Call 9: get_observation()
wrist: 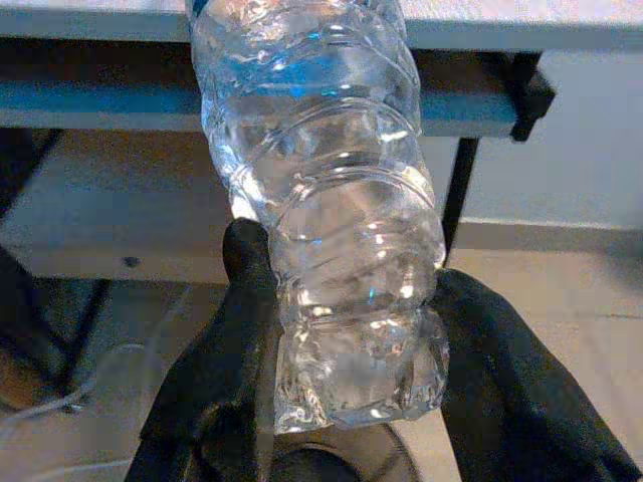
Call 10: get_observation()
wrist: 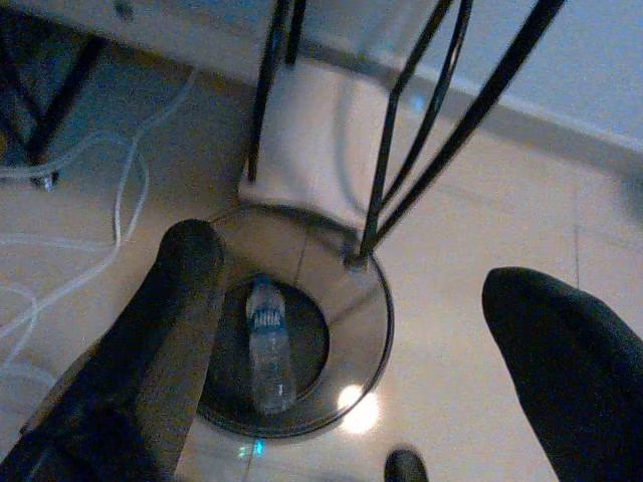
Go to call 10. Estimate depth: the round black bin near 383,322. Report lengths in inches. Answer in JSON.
{"estimate_in": 18.7}
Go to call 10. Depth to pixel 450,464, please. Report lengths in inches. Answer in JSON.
{"estimate_in": 25.6}
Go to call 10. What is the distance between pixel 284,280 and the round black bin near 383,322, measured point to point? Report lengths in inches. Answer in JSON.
{"estimate_in": 8.5}
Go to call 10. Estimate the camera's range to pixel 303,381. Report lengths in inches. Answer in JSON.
{"estimate_in": 24.3}
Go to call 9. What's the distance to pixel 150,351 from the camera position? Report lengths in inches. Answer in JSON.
{"estimate_in": 31.9}
